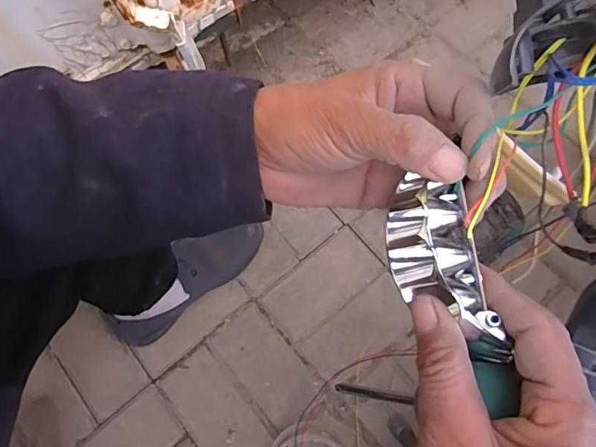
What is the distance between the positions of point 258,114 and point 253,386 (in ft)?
2.04

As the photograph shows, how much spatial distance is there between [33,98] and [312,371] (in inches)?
23.92

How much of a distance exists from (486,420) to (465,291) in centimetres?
5.3

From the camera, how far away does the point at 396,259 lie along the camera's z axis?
0.23 metres

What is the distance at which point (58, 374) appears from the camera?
0.81 meters

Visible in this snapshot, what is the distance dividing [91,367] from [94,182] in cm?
64.3

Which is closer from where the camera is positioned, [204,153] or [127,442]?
[204,153]

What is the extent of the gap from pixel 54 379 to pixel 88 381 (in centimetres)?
5.6

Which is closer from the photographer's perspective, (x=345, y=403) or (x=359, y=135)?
(x=359, y=135)

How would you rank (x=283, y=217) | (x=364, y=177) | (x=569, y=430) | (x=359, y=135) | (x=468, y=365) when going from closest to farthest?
(x=569, y=430), (x=468, y=365), (x=359, y=135), (x=364, y=177), (x=283, y=217)

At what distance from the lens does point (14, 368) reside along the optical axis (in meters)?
0.42

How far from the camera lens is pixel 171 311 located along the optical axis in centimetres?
74.7

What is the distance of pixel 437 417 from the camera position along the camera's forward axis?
0.619 feet

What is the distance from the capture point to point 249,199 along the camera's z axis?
0.880 feet

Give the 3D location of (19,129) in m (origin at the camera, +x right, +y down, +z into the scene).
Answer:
(-0.150, -0.051, 0.266)

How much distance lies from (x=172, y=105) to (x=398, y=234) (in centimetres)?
13.1

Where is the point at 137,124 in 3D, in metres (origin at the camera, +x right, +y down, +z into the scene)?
(-0.083, -0.051, 0.255)

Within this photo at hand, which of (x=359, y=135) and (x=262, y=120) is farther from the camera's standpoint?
(x=262, y=120)

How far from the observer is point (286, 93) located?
241mm

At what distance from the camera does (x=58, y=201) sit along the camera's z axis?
27.1 cm

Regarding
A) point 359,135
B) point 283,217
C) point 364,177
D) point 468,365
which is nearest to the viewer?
point 468,365

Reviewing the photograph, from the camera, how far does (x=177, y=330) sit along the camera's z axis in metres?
0.81

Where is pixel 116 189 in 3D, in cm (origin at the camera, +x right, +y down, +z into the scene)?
(-9.7, -1.8, 26.3)
